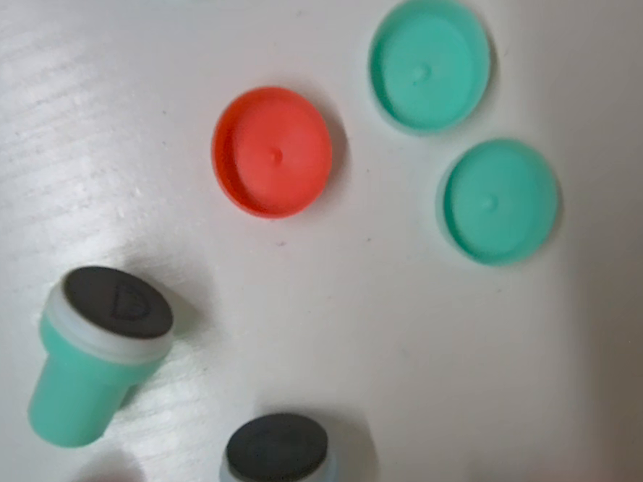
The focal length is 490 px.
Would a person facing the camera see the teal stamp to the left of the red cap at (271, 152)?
no
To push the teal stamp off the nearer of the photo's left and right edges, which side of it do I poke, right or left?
right
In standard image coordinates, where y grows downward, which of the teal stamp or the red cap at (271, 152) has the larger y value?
the teal stamp
